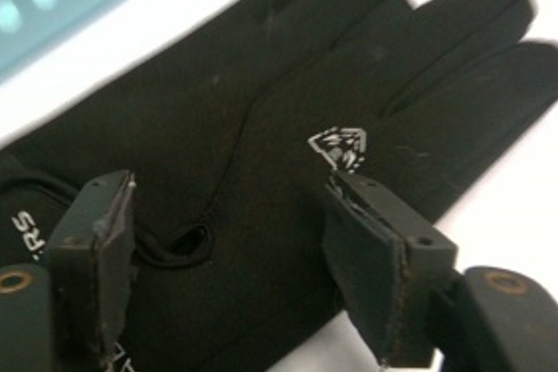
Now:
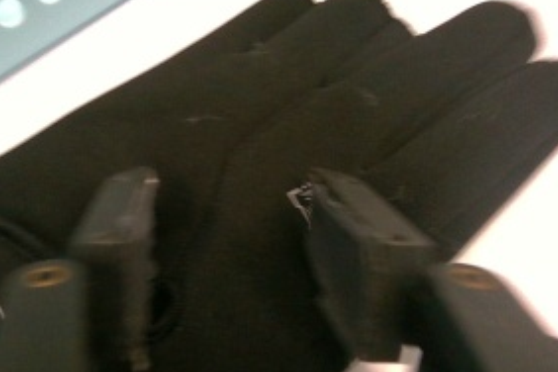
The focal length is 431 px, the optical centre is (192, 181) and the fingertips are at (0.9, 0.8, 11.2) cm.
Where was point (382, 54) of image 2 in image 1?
[387, 21]
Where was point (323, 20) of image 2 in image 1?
out of view
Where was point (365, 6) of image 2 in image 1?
out of view
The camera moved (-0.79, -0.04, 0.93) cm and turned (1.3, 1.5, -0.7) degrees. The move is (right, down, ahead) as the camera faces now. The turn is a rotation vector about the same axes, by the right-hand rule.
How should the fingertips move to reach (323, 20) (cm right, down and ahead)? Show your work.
In image 1: out of view, so can't triangulate
Estimated depth ~ 13.2 cm
Right of the camera = (x - centre x) * depth / focal length = (323 - 192) * 13.2 / 431 = 4.0 cm
Down from the camera = (y - centre y) * depth / focal length = (20 - 181) * 13.2 / 431 = -4.9 cm
From the fingertips = (right, down, depth) - fingertips = (4.0, -4.9, 13.2) - (0.9, 0.8, 11.2) = (3.1, -5.7, 2.0) cm
If I closed now, would that point be between the fingertips? no
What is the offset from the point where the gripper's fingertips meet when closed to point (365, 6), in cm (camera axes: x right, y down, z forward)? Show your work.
In image 1: out of view, so can't triangulate
Estimated depth ~ 13.4 cm
Right of the camera = (x - centre x) * depth / focal length = (365 - 192) * 13.4 / 431 = 5.4 cm
Down from the camera = (y - centre y) * depth / focal length = (6 - 181) * 13.4 / 431 = -5.4 cm
From the fingertips = (right, down, depth) - fingertips = (5.4, -5.4, 13.4) - (0.9, 0.8, 11.2) = (4.5, -6.2, 2.2) cm
If I closed now, would that point be between the fingertips? no
